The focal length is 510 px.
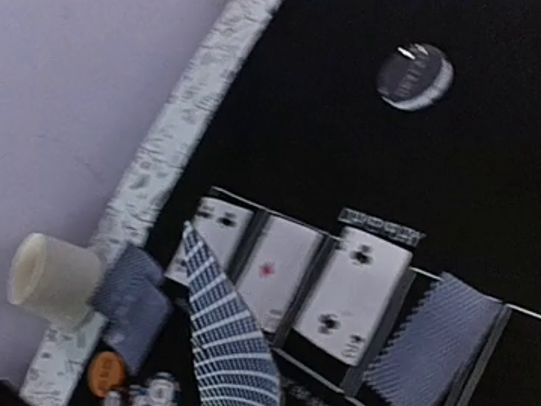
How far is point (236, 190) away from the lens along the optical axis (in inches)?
18.84

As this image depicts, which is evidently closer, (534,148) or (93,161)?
(534,148)

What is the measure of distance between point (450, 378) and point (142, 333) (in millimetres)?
312

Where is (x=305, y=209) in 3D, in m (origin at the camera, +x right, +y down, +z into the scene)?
(0.028, 0.005, 0.410)

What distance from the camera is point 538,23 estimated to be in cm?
33.2

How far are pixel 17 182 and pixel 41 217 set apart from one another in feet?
0.200

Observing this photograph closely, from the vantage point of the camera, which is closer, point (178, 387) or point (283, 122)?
point (178, 387)

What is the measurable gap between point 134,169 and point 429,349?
18.72 inches

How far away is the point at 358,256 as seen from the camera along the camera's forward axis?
35.1 centimetres

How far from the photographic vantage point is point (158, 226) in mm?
529

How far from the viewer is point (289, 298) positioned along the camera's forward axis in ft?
1.241

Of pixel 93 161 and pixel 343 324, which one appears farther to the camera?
pixel 93 161

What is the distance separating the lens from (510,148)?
0.309 meters

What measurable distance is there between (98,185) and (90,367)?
28.4cm

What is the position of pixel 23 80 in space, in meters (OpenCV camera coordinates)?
(-0.320, -0.163, 0.603)

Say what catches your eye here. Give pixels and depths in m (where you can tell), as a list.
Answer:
- card [236, 364]
- silver disc [414, 77]: 0.390 m
- orange disc [105, 370]: 0.488 m

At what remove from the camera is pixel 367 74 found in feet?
1.414

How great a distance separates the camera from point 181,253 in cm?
48.5
